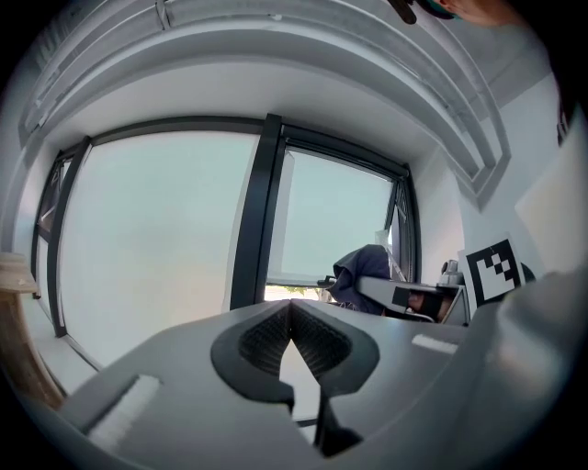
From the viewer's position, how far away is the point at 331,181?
2.539 feet

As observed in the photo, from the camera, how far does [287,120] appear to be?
1.977 ft

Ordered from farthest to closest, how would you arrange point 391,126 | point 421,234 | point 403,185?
point 403,185, point 421,234, point 391,126

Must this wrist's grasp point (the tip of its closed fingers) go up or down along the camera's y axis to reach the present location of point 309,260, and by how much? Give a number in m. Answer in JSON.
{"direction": "down", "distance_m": 0.107}

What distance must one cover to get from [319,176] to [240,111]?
1.813 feet

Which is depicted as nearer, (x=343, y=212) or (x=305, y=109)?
(x=305, y=109)

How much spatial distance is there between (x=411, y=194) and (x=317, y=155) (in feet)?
2.148

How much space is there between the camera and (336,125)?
23.52 inches

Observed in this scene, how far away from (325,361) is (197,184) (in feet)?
2.561

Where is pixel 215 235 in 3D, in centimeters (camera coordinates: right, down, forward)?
(-36.1, 0.9, 59.8)

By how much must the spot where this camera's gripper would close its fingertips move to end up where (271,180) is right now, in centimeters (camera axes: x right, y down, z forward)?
(-9.4, -26.7, 42.0)

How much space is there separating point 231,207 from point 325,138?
58.1cm

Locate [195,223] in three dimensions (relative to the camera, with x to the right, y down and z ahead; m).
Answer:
(-0.463, -0.048, 0.578)

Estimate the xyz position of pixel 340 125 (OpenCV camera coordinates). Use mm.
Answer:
(247, -566, 594)

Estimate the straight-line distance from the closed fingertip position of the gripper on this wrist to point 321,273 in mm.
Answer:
781

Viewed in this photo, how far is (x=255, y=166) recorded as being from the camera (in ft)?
1.635

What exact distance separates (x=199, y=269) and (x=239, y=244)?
32.5 centimetres

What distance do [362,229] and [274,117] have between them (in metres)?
0.828

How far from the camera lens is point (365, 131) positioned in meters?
0.599

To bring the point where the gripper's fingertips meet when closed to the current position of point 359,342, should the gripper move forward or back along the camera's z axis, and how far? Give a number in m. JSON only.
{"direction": "back", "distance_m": 0.059}

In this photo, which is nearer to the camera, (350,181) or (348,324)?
(348,324)

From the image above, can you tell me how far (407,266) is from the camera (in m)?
0.689

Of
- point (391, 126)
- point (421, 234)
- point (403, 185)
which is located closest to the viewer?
point (391, 126)

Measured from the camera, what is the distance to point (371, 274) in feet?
0.528

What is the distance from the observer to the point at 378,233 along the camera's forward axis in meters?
0.879

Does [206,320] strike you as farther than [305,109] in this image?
No

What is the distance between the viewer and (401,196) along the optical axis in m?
0.766
